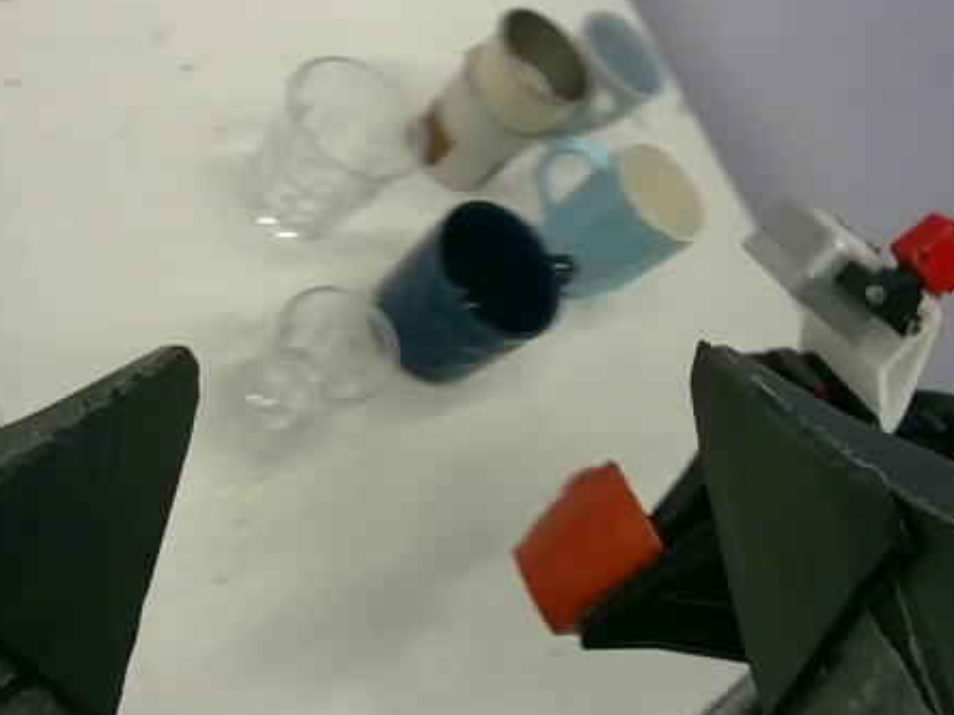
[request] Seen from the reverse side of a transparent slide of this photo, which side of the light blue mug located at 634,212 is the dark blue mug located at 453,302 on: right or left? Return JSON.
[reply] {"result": "right"}
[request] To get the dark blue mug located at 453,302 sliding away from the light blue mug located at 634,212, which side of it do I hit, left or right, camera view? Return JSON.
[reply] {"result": "right"}
